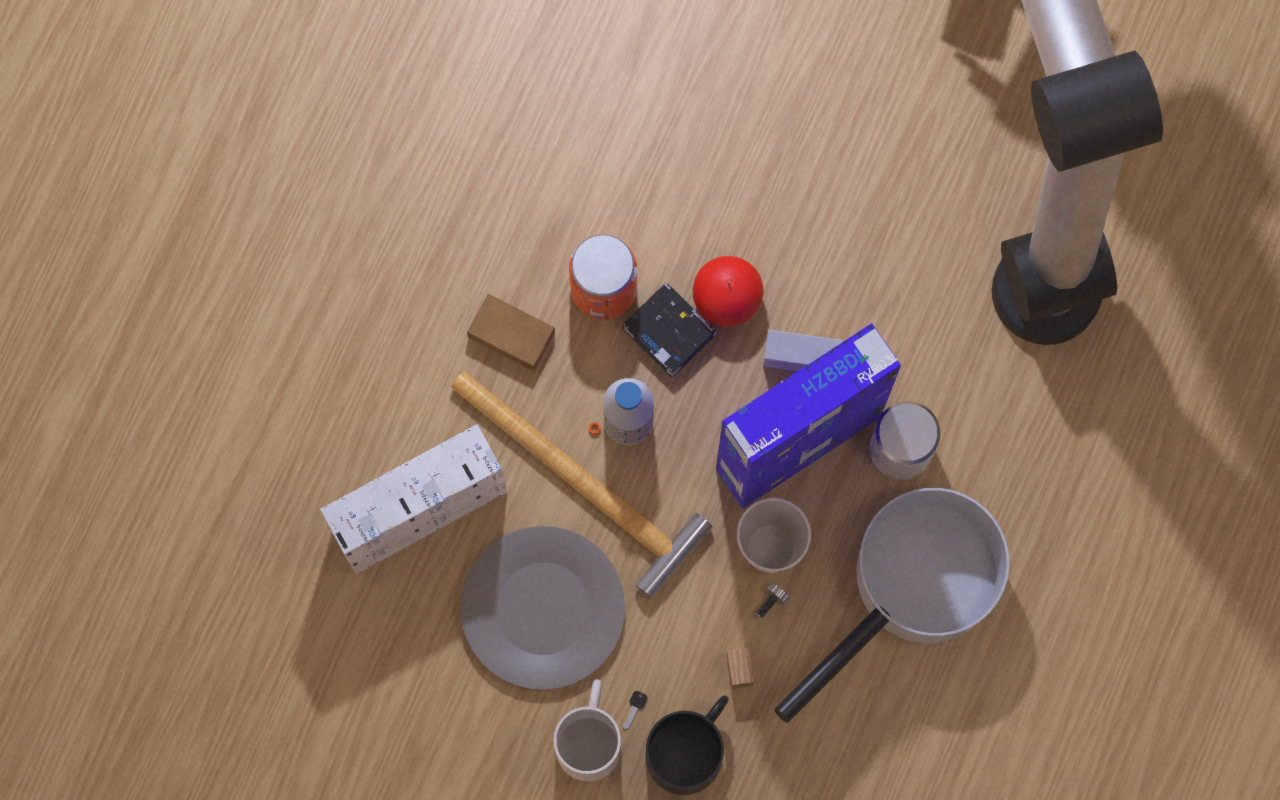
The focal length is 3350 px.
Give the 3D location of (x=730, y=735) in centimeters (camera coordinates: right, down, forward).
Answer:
(10.4, 38.7, 385.8)

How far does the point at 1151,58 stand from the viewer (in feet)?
13.17

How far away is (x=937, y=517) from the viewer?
390.3 centimetres

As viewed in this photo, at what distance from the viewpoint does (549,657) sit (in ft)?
12.70

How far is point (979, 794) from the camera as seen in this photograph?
384.6 centimetres

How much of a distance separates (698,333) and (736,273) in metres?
0.09

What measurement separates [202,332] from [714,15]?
2.363ft

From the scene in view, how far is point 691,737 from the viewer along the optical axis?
385.4 cm

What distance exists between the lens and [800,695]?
374.7 cm

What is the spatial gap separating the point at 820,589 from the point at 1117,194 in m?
0.59

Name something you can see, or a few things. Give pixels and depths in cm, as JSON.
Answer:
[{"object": "bolt", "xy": [772, 599], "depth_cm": 387.0}, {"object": "bottle", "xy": [628, 411], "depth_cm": 378.7}]

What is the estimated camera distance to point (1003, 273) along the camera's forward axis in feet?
12.88

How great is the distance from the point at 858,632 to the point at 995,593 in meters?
0.18

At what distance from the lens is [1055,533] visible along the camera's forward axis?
390.3cm

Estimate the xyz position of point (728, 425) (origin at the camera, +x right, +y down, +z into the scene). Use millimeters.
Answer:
(95, 28, 3611)
